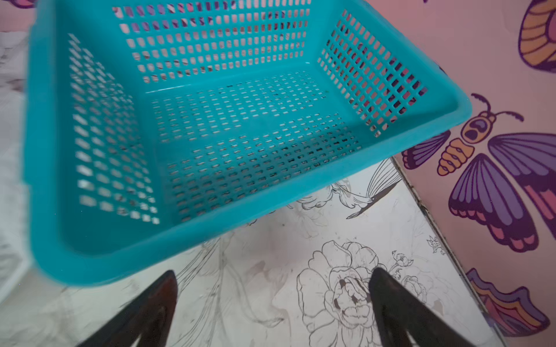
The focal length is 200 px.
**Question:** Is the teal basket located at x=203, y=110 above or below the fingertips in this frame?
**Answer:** above

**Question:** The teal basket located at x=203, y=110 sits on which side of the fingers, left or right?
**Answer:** left

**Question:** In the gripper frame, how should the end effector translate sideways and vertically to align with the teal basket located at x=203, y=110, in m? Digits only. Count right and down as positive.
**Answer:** [-0.098, -0.036]

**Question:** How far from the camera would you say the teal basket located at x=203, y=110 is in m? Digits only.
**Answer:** 0.271

